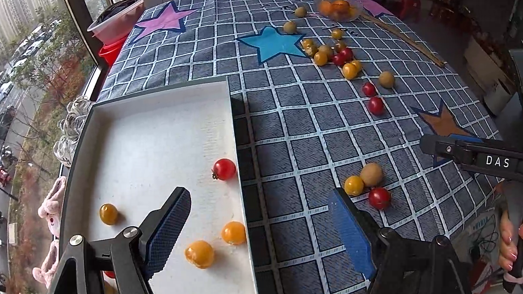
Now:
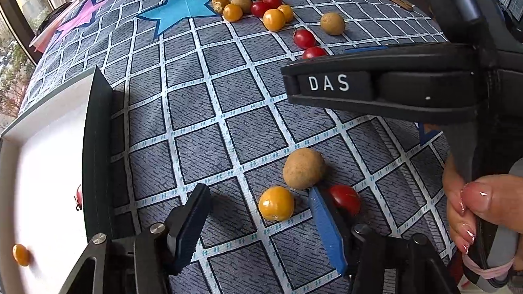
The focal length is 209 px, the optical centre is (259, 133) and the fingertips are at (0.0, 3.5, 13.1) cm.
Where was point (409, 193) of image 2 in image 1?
[423, 194]
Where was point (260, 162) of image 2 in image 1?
[344, 162]
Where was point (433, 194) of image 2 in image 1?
[438, 197]
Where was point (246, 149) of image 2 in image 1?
[335, 154]
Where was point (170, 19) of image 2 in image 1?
[269, 50]
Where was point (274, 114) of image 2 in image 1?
[351, 136]
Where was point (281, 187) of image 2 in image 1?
[358, 176]
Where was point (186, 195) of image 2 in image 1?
[299, 176]
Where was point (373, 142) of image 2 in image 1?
[404, 160]
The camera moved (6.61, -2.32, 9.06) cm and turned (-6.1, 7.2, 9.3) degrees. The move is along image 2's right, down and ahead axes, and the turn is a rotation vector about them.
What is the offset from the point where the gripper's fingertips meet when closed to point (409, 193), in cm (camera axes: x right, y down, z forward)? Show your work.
Same point in image 1: (423, 194)
Lens distortion: large, but it mostly cancels out here
Without the rotation = (423, 194) rotated by (6.1, -7.2, -9.3) degrees = (387, 144)
Parallax in y = 144 - 193 = -49 px
Pixels from centre = 144 - 133 = 11 px
Depth = (focal length × move down - pixels from centre × move ahead) / parallax = (209 × (-2.32) - 11 × 9.06) / (-49) = (-484.88 - 99.66) / (-49) = -584.54 / (-49) = 11.9 cm
Right of the camera ≈ 10.9 cm
Down from the camera ≈ 4.4 cm
From the fingertips = (right, down, depth) - fingertips = (10.9, 4.4, 11.9) - (0.0, 3.5, 13.1) = (10.9, 0.9, -1.2) cm
Between the fingers? no
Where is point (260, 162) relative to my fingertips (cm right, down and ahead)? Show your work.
Same point in image 1: (344, 162)
Lens distortion: too large to triangulate
Depth ≈ 13.4 cm
Right of the camera = (x - centre x) × depth / focal length = (260 - 259) × 13.4 / 209 = 0.1 cm
Down from the camera = (y - centre y) × depth / focal length = (162 - 133) × 13.4 / 209 = 1.9 cm
From the fingertips = (right, down, depth) - fingertips = (0.1, 1.9, 13.4) - (0.0, 3.5, 13.1) = (0.1, -1.6, 0.3) cm
Between the fingers? maybe
